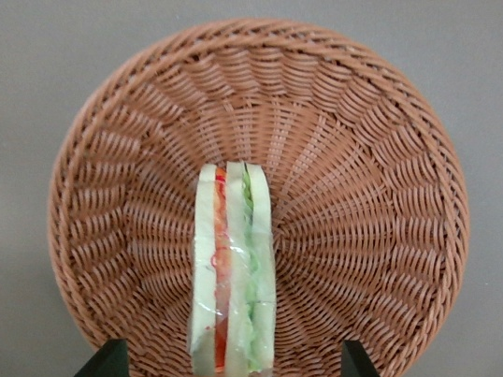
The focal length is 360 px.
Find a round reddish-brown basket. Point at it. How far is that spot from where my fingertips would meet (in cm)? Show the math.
Where the fingertips would meet: at (237, 345), depth ≈ 16.3 cm
Round reddish-brown basket: at (365, 187), depth ≈ 28.1 cm
Forward = object depth - fingertip depth = 28.1 - 16.3 = 11.8 cm
Right of the fingertips ≈ 9.0 cm
Down from the fingertips ≈ -8.5 cm
Distance = √(forward² + right² + down²) = √(11.8² + 9.0² + (-8.5)²) = 17.1 cm
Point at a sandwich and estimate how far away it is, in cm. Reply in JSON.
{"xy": [232, 271], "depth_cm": 21.2}
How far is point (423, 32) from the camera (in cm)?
26.4
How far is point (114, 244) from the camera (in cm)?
29.2
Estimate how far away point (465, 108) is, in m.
0.274
